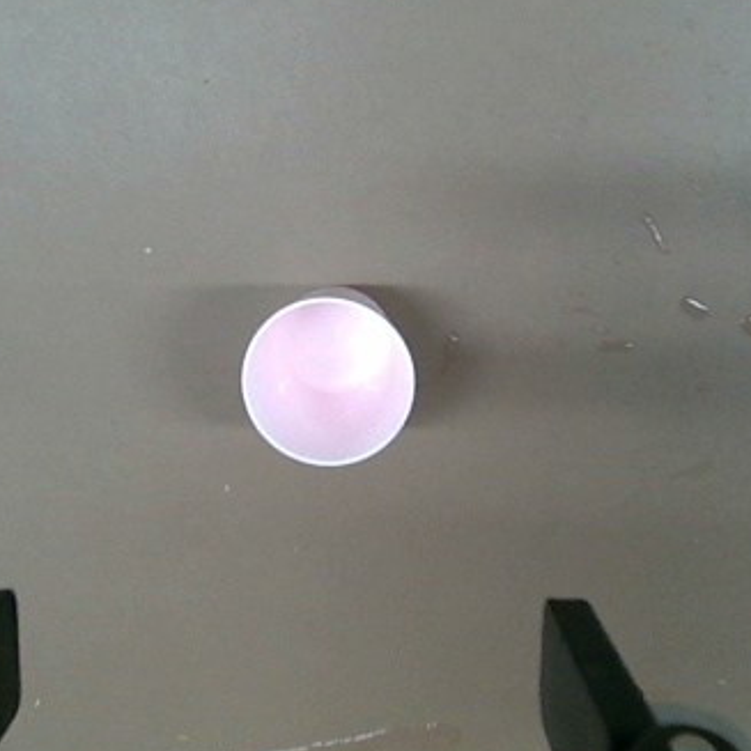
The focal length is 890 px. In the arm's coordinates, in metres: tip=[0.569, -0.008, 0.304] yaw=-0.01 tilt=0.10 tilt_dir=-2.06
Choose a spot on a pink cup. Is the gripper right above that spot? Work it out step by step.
Pink cup: at (327, 375)
Going straight down, the gripper lands at: (345, 328)
Offset right in the picture ≈ -0.010 m
Offset up in the picture ≈ -0.025 m
Picture right, in the arm's axes = (cos(yaw), sin(yaw)) = (cos(-0.01), sin(-0.01)) = (1.000, -0.010)
Picture up, in the arm's axes = (-sin(yaw), cos(yaw)) = (0.010, 1.000)
Move = offset right × picture right + offset up × picture up = -0.010 × (1.000, -0.010) + (-0.025) × (0.010, 1.000) = (-0.010, -0.025) m
Goal = tip + move = (0.569, -0.008) + (-0.010, -0.025) = (0.559, -0.033) m
Length of the move = √((-0.010)² + (-0.025)²) = 0.027 m
Lined up (within 0.02 m)? 0.027 ≥ 0.02, so no
